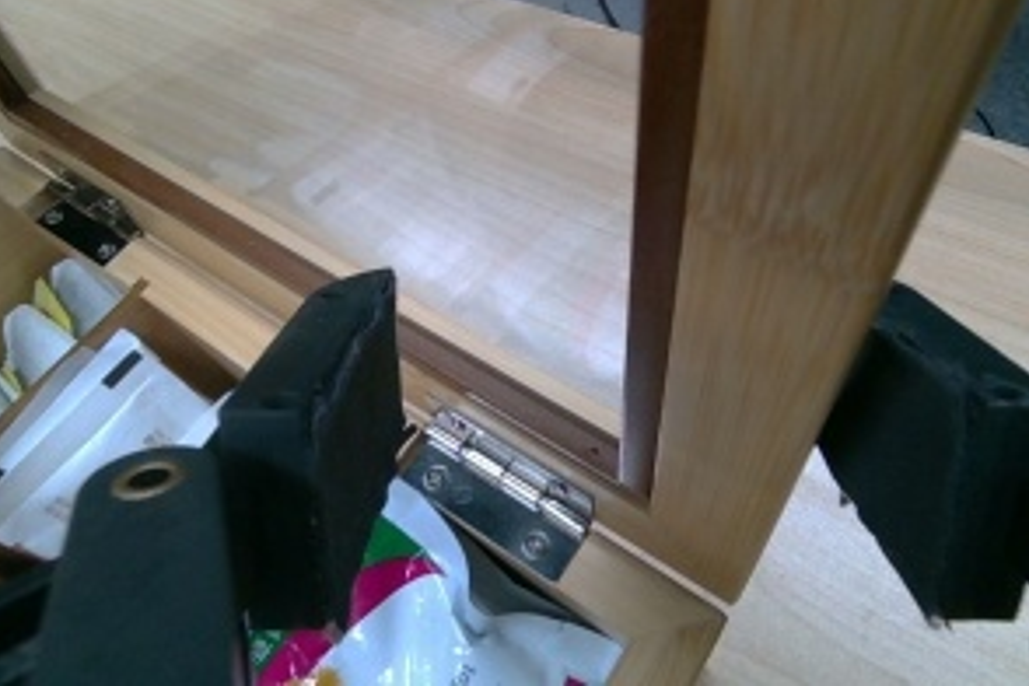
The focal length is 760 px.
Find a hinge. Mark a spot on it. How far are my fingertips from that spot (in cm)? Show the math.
Where the fingertips would meet: at (601, 310), depth ≈ 11.2 cm
Hinge: at (502, 484), depth ≈ 14.5 cm
Forward = object depth - fingertip depth = 14.5 - 11.2 = 3.3 cm
Right of the fingertips ≈ -1.6 cm
Down from the fingertips ≈ 3.5 cm
Distance = √(forward² + right² + down²) = √(3.3² + (-1.6)² + 3.5²) = 5.1 cm
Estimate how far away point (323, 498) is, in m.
0.069
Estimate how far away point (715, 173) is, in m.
0.060
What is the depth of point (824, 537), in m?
0.201
